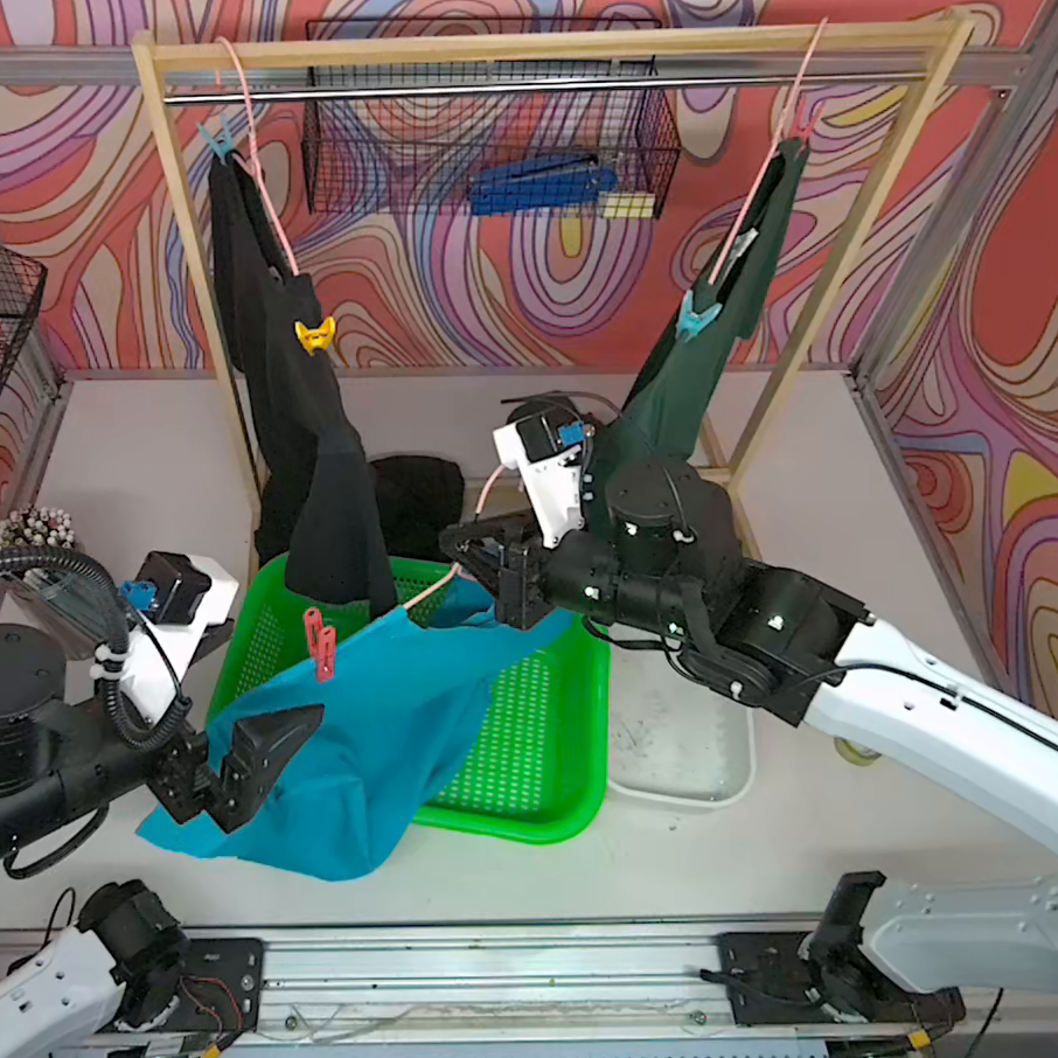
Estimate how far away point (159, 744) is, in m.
0.47
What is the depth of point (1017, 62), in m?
0.91
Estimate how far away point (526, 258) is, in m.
1.14
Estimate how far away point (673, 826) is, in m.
0.84
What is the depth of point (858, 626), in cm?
50.4
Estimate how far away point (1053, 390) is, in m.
0.90
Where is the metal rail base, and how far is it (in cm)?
(419, 1023), 74.3 cm
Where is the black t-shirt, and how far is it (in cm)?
(327, 516), 68.1 cm
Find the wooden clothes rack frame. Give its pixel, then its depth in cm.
(155, 54), 60.6 cm
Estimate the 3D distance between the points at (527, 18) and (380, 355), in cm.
50.1
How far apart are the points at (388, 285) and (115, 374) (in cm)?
43.3
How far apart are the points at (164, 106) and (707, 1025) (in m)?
0.87
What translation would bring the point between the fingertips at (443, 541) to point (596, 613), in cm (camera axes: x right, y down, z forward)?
10.2, 4.0, -9.3
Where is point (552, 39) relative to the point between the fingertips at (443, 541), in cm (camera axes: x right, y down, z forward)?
7.9, -37.2, -5.2
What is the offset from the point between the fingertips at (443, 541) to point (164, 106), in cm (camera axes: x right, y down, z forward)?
-20.7, -32.5, -4.6
